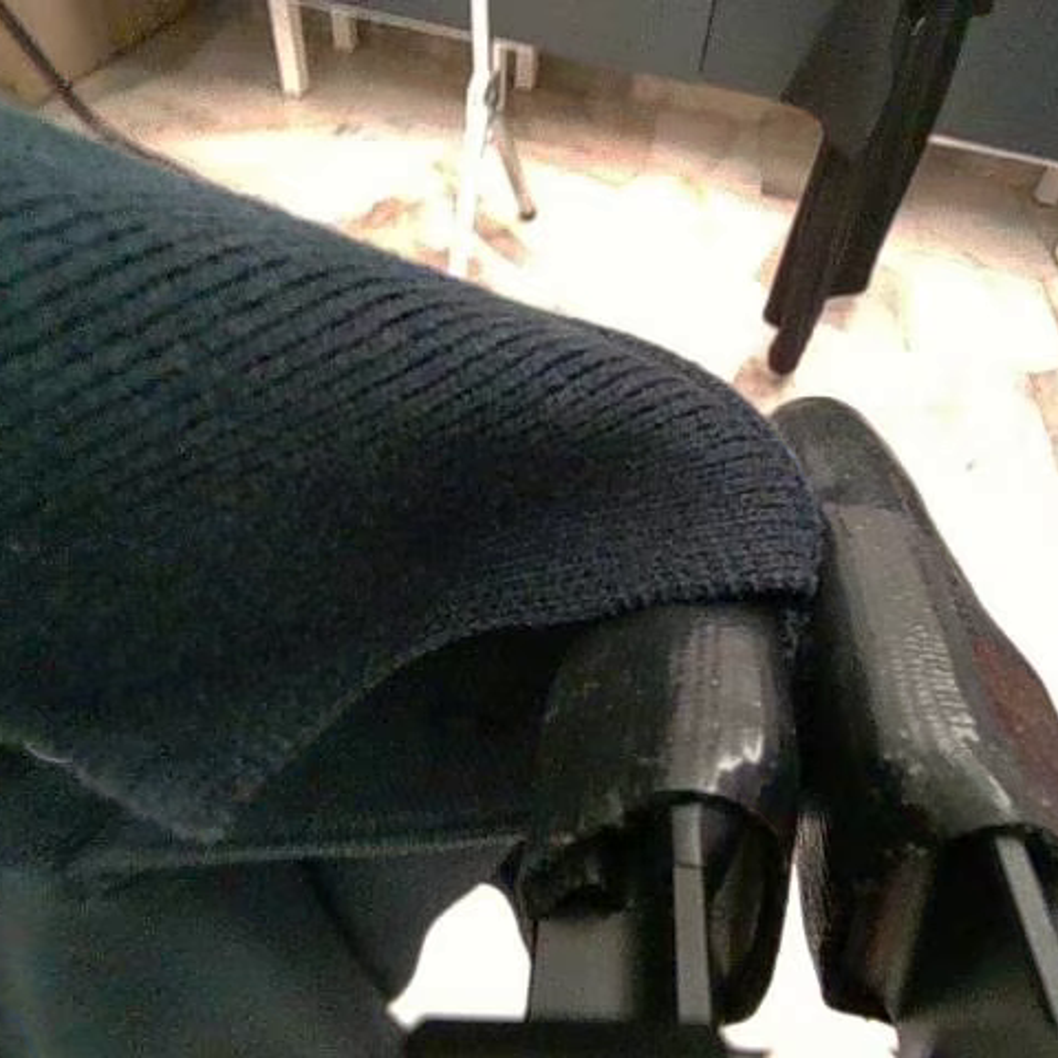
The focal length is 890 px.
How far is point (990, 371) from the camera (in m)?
1.24
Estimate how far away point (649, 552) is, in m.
0.06
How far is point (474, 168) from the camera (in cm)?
104.7
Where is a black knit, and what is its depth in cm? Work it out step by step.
Position in the image: (250, 461)
Edges: (177, 832), (391, 257)
Size in pixels = √((391 − 177)² + (832 − 257)²) = 614 px
Real size ≈ 4.2 cm
Depth = focal length × real size ÷ size in pixels = 890 × 4.2 ÷ 614 = 6.1 cm
